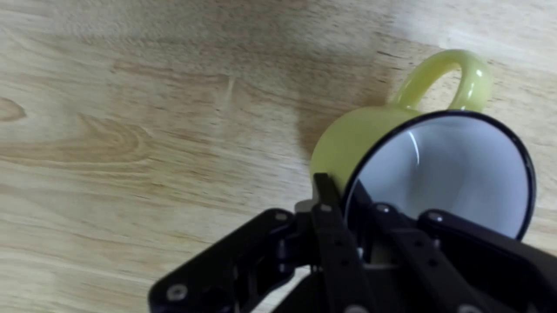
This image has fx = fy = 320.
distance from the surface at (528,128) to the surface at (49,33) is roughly 0.36 m
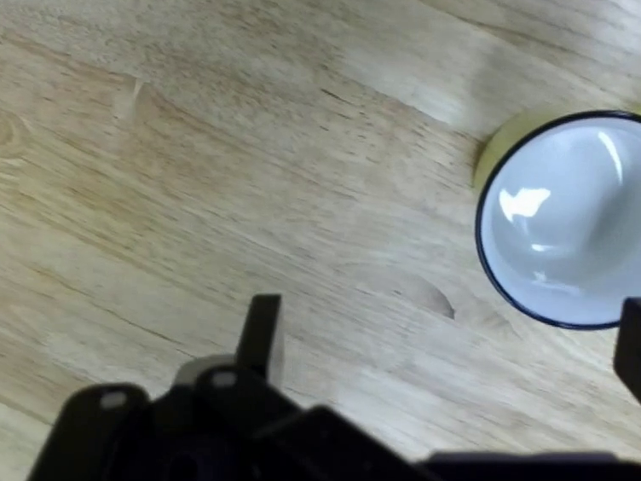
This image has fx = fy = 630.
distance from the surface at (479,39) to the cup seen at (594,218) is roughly 0.11 m
